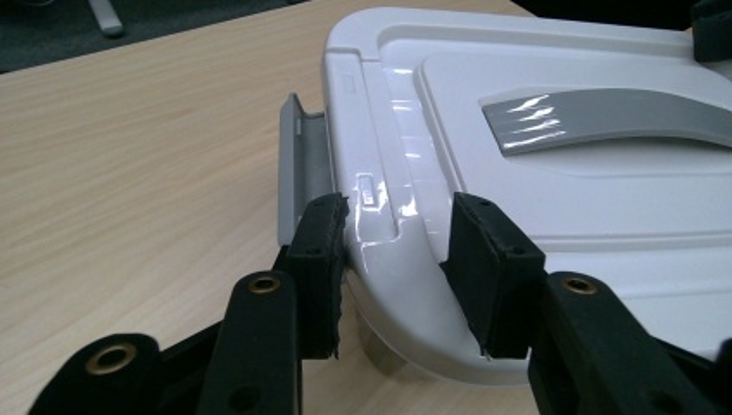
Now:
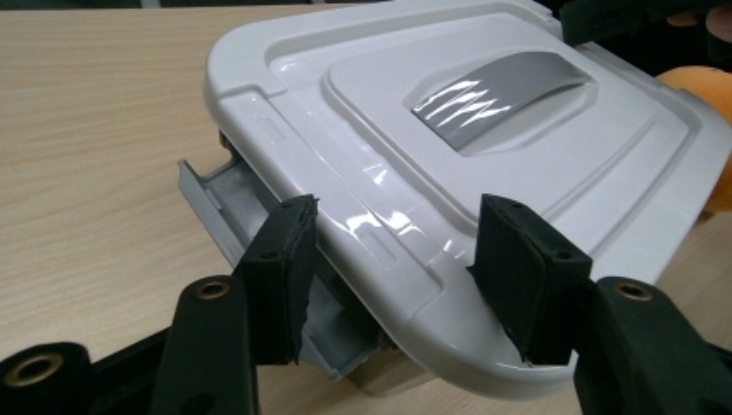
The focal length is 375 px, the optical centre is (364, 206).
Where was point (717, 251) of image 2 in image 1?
out of view
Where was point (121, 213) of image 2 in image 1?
[136, 314]
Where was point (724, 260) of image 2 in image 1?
out of view
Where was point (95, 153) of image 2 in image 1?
[91, 245]
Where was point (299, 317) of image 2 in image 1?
on the gripper
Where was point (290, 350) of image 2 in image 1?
on the gripper
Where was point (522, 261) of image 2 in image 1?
on the gripper
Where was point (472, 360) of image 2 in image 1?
moved
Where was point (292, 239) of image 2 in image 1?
on the gripper
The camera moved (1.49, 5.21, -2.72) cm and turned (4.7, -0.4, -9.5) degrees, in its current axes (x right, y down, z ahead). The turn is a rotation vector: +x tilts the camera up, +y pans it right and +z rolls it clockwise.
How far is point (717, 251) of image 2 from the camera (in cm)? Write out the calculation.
In image 1: out of view, so can't triangulate
Depth by eye ≈ 35.4 cm
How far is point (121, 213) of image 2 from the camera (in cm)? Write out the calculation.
In image 1: (136, 314)
Lens distortion: small
Without the rotation = (136, 314) rotated by (-4.7, 0.4, 9.5) degrees = (117, 307)
Shift in y = 307 − 213 = 94 px
Pixels from centre = 307 − 206 = 101 px
Depth = (focal length × move down − pixels from centre × move ahead) ÷ shift = (375 × 5.21 − 101 × (-2.72)) ÷ 94 = (1953.75 − (-274.72)) ÷ 94 = 2228.47 ÷ 94 = 23.7 cm
